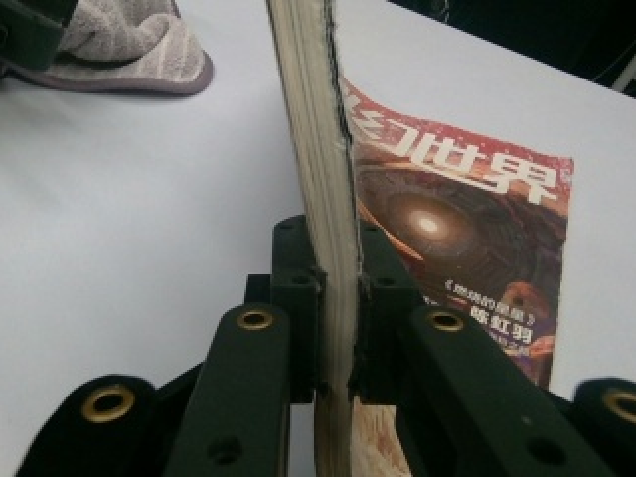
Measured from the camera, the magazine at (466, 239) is 22 centimetres away.
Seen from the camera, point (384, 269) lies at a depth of 9 centimetres.
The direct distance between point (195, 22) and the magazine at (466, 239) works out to 29 centimetres.
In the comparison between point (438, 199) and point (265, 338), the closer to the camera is point (265, 338).
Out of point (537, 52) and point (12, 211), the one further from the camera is point (537, 52).
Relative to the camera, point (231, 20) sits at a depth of 38 centimetres.
